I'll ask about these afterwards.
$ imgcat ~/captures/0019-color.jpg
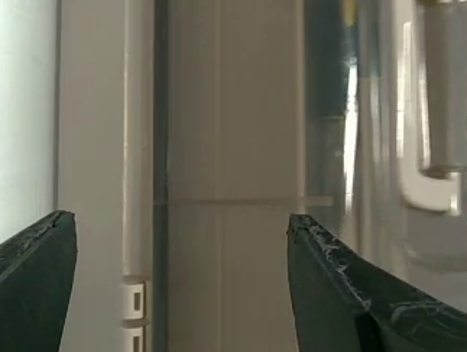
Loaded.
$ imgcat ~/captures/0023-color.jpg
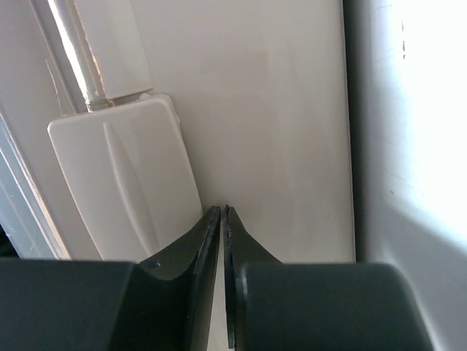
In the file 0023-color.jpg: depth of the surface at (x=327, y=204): 6.2 inches.
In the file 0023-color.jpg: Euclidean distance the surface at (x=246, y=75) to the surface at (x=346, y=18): 2.4 inches.
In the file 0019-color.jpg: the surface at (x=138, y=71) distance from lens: 10.3 inches.
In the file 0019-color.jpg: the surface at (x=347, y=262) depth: 4.2 inches.
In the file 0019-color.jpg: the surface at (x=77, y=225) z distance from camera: 11.9 inches.
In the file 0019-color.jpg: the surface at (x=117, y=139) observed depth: 10.5 inches.
